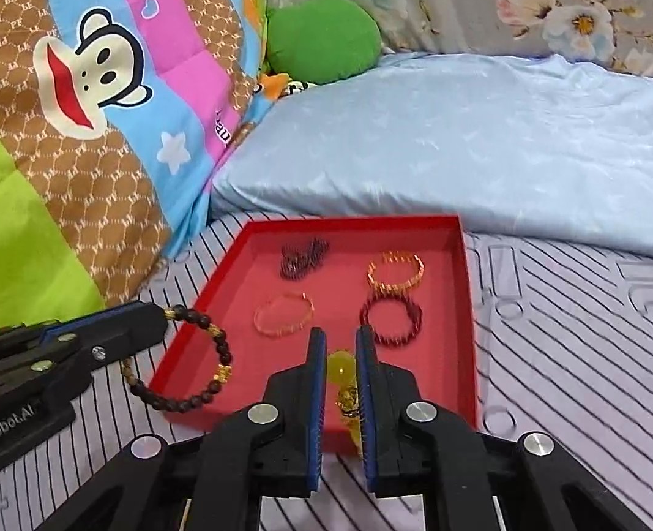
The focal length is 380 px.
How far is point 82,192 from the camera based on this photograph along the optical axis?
392 mm

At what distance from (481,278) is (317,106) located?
57.6cm

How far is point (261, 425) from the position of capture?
0.248 feet

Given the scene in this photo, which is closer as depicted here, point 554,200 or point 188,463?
point 188,463

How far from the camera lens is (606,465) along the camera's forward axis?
0.187m

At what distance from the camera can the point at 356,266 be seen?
16.08 inches

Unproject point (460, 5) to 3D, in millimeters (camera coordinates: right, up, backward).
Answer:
(375, 733, -841)

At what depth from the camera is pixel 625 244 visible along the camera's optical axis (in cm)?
33.3

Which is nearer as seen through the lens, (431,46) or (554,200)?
(554,200)

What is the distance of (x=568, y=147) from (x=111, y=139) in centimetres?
66.0

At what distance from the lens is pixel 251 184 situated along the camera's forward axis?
540 mm

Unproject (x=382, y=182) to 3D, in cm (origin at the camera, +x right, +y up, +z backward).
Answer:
(7.2, 10.5, -47.3)

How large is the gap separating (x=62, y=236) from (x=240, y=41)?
506 millimetres

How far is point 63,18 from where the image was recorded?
345 mm

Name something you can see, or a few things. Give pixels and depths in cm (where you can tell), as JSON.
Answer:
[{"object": "yellow beaded bracelet", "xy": [343, 380]}, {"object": "tray", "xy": [468, 324], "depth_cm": 27.8}, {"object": "striped bedspread", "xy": [585, 354], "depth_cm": 26.3}, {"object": "colourful quilt", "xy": [3, 79]}]

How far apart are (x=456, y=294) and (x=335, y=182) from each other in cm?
22.5

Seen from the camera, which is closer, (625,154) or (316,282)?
(316,282)

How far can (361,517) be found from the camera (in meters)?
0.212
